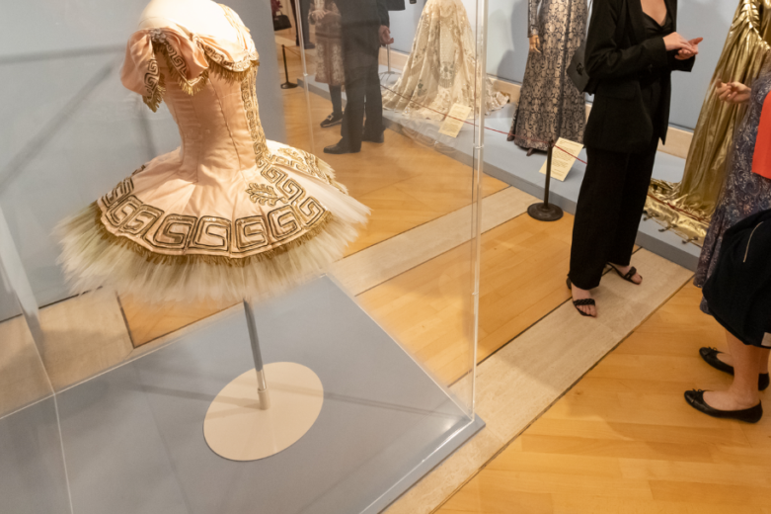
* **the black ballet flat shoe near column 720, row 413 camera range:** 2.27 m
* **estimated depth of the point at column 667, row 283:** 3.00 m
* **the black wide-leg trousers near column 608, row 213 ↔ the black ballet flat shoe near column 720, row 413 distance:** 0.85 m
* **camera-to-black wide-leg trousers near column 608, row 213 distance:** 2.61 m
